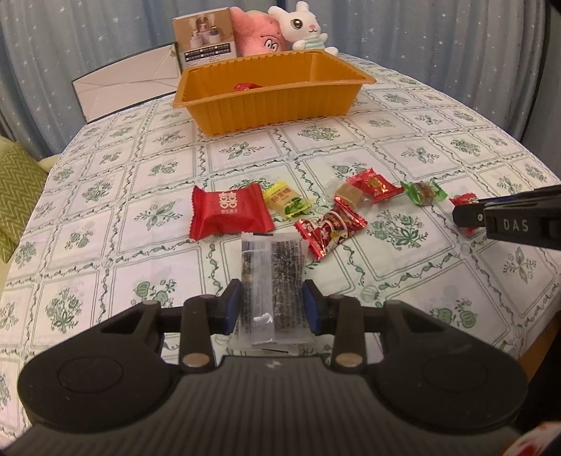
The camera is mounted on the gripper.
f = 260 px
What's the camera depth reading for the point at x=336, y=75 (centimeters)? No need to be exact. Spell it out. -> Thirty-eight centimetres
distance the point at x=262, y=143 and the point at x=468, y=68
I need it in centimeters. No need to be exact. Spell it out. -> One hundred eleven centimetres
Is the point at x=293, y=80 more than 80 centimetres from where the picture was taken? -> No
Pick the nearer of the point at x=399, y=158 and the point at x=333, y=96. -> The point at x=399, y=158
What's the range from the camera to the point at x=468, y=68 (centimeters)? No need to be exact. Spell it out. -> Seventy-three centimetres
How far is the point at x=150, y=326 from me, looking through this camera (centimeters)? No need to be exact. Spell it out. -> Eight centimetres
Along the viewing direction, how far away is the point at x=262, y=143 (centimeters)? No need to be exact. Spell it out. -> Thirty-one centimetres
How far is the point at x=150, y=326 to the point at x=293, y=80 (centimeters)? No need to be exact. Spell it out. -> Forty-nine centimetres
